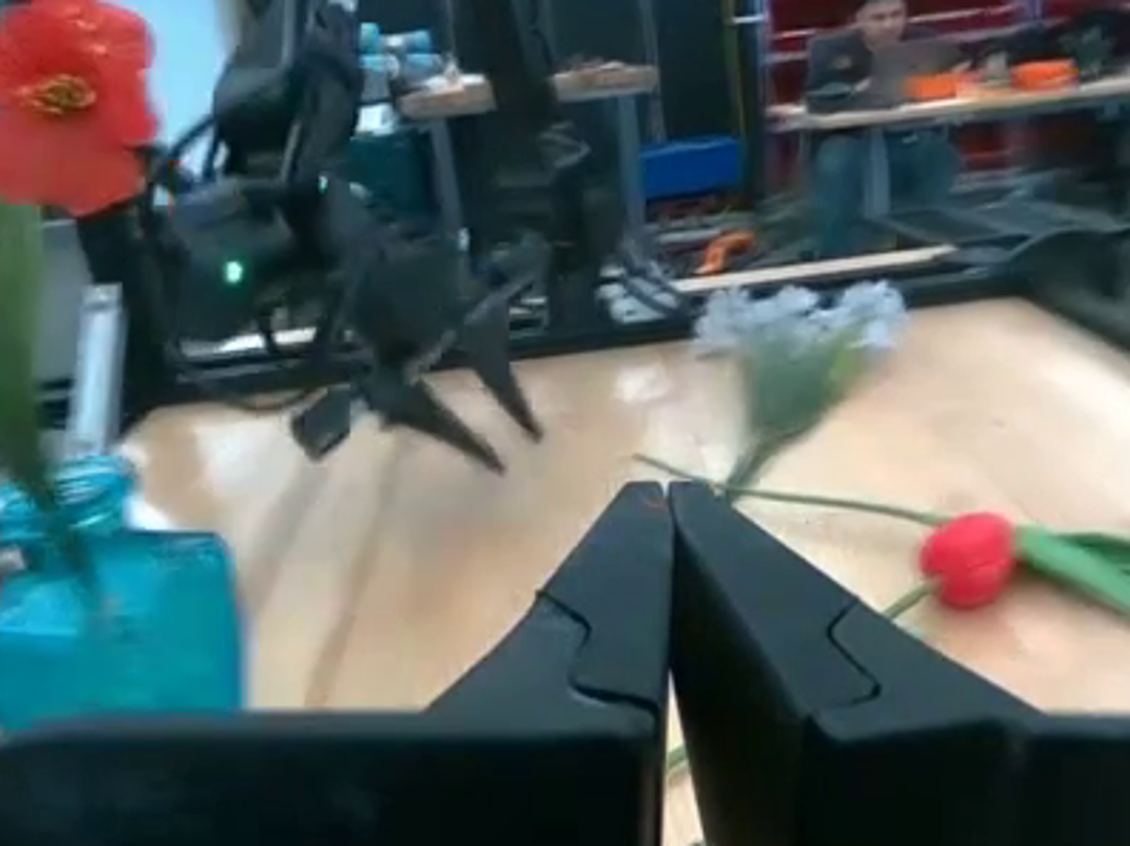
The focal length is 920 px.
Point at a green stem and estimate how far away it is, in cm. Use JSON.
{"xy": [809, 499], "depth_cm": 48.6}
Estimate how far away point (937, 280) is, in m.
0.777
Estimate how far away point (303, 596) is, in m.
0.453
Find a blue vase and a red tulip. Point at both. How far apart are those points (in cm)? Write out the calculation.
Blue vase: at (101, 633), depth ≈ 27.7 cm
Red tulip: at (966, 554), depth ≈ 37.6 cm
Offset across the image ≈ 30.4 cm
Depth offset = 37.6 - 27.7 = 9.9 cm
Straight-line distance = √(offset across the image² + depth offset²) = √(30.4² + 9.9²) = 32.0 cm
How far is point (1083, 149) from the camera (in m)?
3.581
